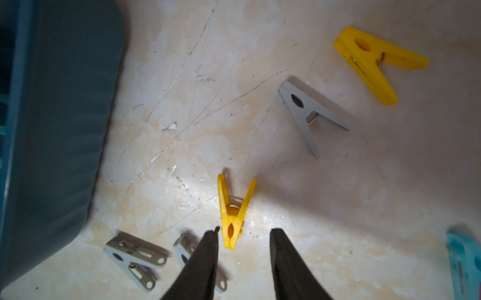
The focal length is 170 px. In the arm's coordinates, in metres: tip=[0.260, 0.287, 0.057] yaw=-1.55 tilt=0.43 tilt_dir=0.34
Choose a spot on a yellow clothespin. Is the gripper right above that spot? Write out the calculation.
Yellow clothespin: at (233, 207)
Where the gripper would land: (255, 210)
Offset right in the image ≈ -0.018 m
Offset up in the image ≈ 0.003 m
Image right, in the arm's axes = (cos(yaw), sin(yaw)) = (cos(-1.55), sin(-1.55)) = (0.021, -1.000)
Image up, in the arm's axes = (-sin(yaw), cos(yaw)) = (1.000, 0.021)
Move = offset right × image right + offset up × image up = -0.018 × (0.021, -1.000) + 0.003 × (1.000, 0.021) = (0.003, 0.018) m
Target = tip + move = (0.260, 0.287) + (0.003, 0.018) = (0.263, 0.305) m
Distance to move = √(0.003² + 0.018²) = 0.018 m
Lined up (within 0.02 m)? 0.018 < 0.02, so yes
